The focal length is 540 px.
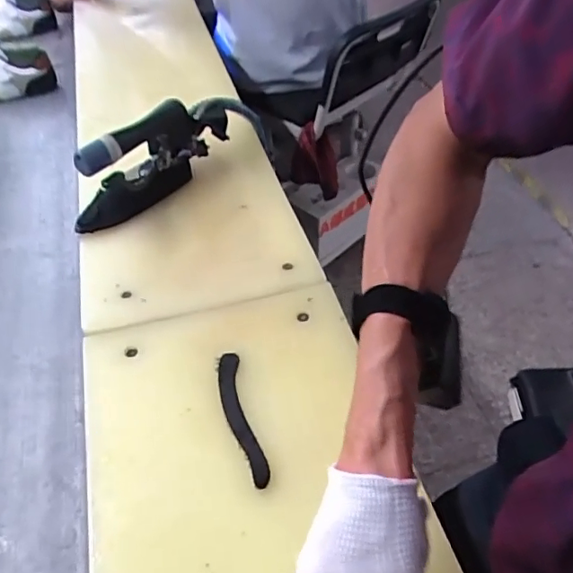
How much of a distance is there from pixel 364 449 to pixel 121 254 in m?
0.409

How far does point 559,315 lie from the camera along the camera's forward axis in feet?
4.913

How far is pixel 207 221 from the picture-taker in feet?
2.249

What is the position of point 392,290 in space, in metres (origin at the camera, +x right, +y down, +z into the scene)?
(0.070, 0.003, 0.358)

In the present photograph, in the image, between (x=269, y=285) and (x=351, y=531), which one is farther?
(x=269, y=285)

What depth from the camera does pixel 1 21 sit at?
112.5 cm

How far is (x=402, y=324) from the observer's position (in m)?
0.339

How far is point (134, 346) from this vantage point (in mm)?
542

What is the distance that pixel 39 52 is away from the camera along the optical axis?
3.117 ft

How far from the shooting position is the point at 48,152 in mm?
872

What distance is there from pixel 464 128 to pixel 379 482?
233 mm

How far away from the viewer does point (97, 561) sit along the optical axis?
0.398 metres

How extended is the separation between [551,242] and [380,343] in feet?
5.058

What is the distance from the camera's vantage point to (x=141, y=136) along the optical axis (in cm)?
67.8

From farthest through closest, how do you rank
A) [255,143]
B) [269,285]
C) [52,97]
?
[52,97]
[255,143]
[269,285]

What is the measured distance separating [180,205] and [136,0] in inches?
27.50

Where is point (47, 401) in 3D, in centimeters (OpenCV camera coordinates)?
(-24.8, 12.0, 55.9)

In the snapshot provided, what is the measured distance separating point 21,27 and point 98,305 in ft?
2.958

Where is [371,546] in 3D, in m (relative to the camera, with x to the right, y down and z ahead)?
(0.045, 0.139, 0.289)

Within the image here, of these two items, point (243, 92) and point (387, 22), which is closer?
point (387, 22)

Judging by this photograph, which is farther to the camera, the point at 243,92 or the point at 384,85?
the point at 384,85

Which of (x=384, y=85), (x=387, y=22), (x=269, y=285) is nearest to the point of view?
(x=269, y=285)

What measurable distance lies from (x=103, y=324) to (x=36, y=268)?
211 mm
